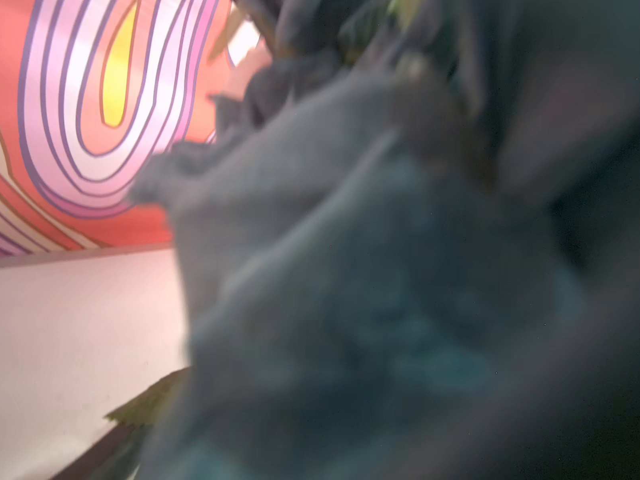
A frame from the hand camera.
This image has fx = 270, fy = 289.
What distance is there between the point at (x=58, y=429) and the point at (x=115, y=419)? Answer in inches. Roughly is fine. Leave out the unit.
9
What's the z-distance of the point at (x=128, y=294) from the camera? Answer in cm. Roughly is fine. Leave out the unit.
38
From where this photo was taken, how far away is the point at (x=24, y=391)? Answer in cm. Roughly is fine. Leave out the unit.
25
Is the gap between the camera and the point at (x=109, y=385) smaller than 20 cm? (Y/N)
N
